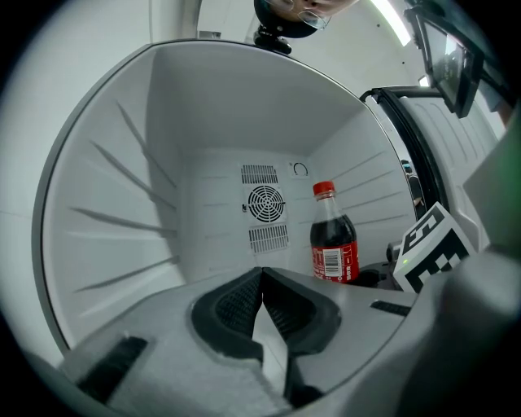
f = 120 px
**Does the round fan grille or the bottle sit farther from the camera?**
The round fan grille

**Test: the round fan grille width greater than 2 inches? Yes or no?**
Yes

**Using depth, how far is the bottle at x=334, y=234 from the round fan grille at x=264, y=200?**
About 6.6 inches

